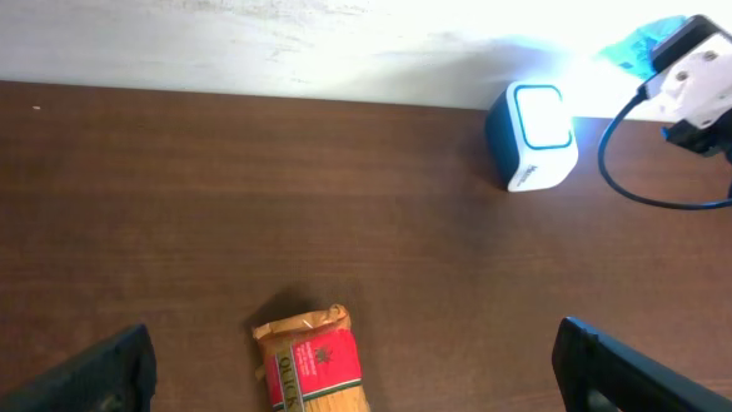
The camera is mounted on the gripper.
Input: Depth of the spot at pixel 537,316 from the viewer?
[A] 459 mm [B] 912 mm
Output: A
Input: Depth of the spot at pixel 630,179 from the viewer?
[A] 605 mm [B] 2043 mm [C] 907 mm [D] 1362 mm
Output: A
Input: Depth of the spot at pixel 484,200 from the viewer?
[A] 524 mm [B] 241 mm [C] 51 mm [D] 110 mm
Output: A
